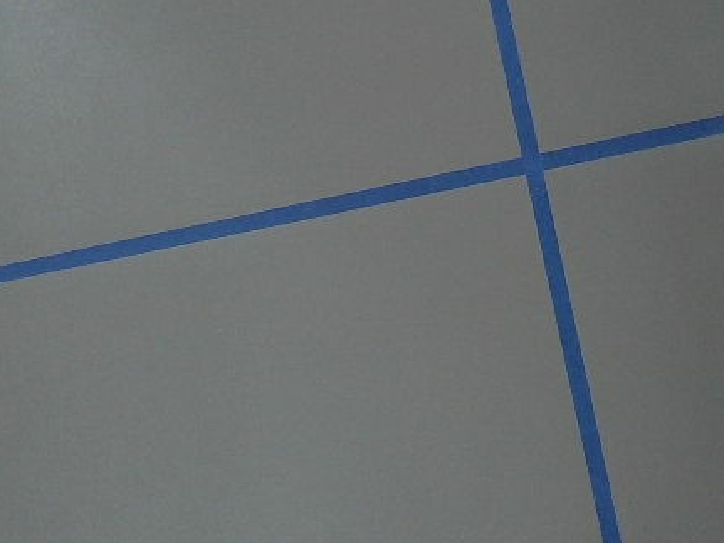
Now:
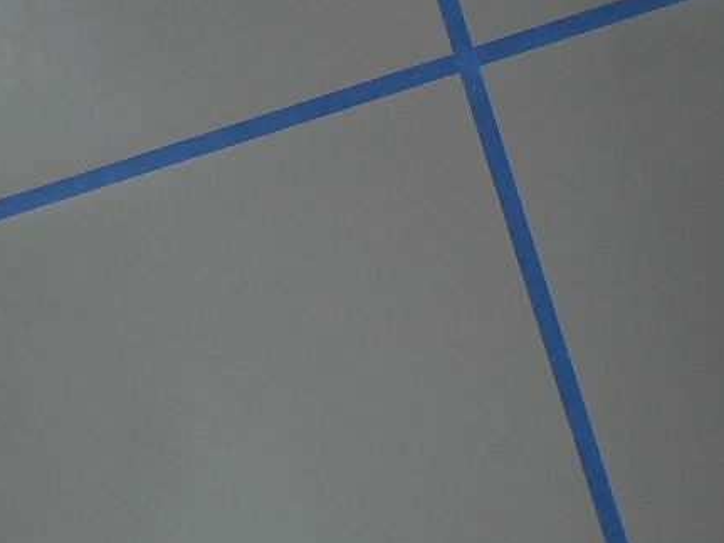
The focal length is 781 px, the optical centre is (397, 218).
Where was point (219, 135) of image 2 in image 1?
[314, 206]
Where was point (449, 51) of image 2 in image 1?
[518, 154]
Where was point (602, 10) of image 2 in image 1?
[653, 134]
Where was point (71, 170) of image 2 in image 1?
[185, 222]
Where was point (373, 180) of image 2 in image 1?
[442, 258]
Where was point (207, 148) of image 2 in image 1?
[303, 216]
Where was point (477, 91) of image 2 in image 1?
[540, 192]
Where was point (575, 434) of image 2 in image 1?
[596, 495]
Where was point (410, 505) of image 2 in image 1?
[447, 541]
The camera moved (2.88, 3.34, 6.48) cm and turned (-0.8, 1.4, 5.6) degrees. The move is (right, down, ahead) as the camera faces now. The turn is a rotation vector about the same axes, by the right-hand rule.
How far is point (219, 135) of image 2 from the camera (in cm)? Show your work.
In image 1: (314, 206)
Lens distortion: small
Corrected for the turn = (314, 206) rotated by (0.8, -1.4, -5.6) degrees = (293, 204)
Shift in x = 293 - 219 = 74 px
Pixels from centre = 293 - 397 = -104 px
Depth = (focal length × move right - pixels from centre × move ahead) / shift = (781 × 2.88 - (-104) × 6.48) / 74 = (2249.28 - (-673.92)) / 74 = 2923.2 / 74 = 39.5 cm
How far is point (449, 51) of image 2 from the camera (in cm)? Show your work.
In image 1: (518, 154)
Lens distortion: small
Corrected for the turn = (518, 154) rotated by (0.8, -1.4, -5.6) degrees = (491, 133)
Shift in y = 133 - 51 = 82 px
Pixels from centre = 133 - 218 = -85 px
Depth = (focal length × move down - pixels from centre × move ahead) / shift = (781 × 3.34 - (-85) × 6.48) / 82 = (2608.54 - (-550.8)) / 82 = 3159.34 / 82 = 38.5 cm
